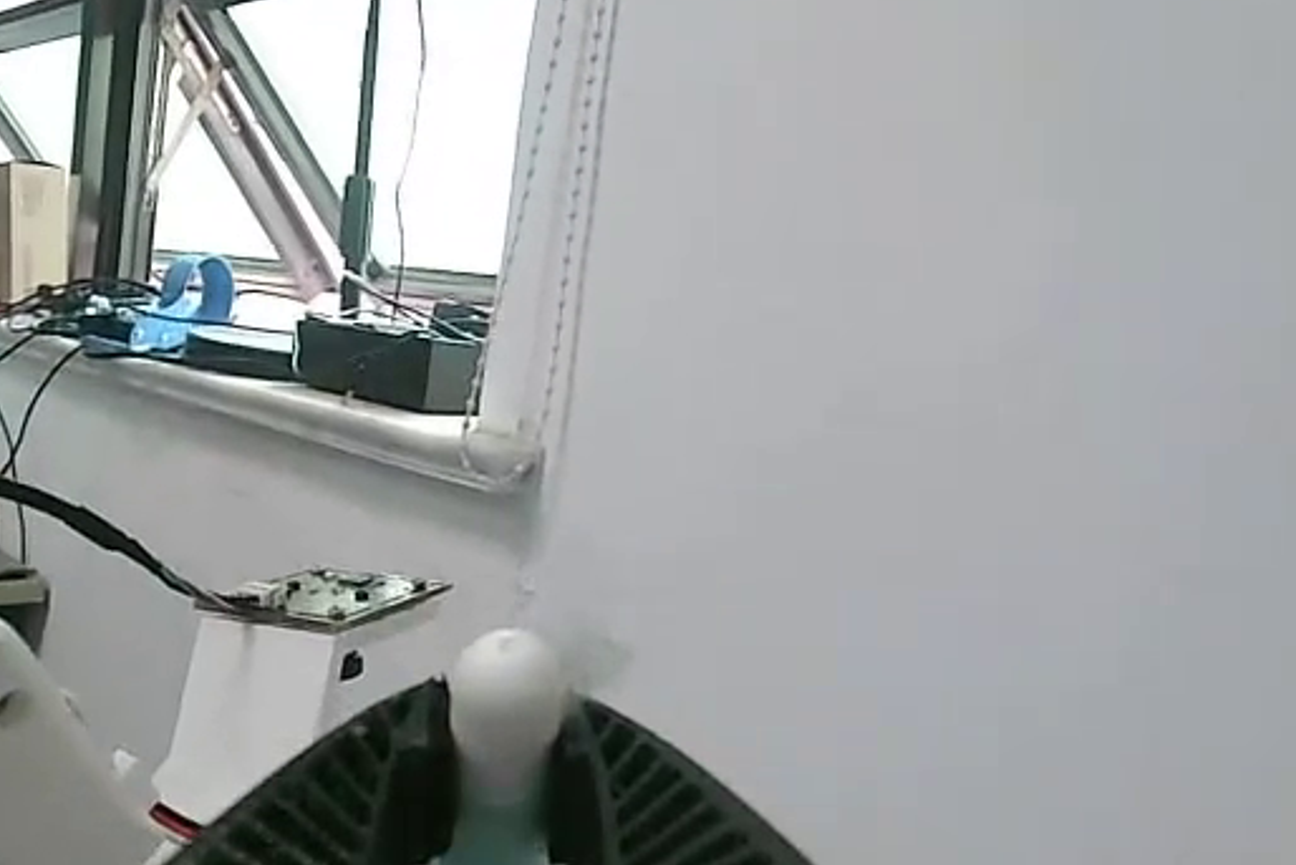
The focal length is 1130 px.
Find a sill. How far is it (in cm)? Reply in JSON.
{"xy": [233, 407], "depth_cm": 83.3}
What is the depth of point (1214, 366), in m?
0.422
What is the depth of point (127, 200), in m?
1.213
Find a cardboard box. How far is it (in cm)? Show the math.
Position in the image: (21, 233)
Opposite edges: (18, 162), (18, 298)
Span in the image = 298 - 162 = 136 px
Physical span ~ 13.8 cm
Distance = focal length * physical span / span in the image = 1130 * 13.8 / 136 = 114.7 cm
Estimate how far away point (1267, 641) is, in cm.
41.1
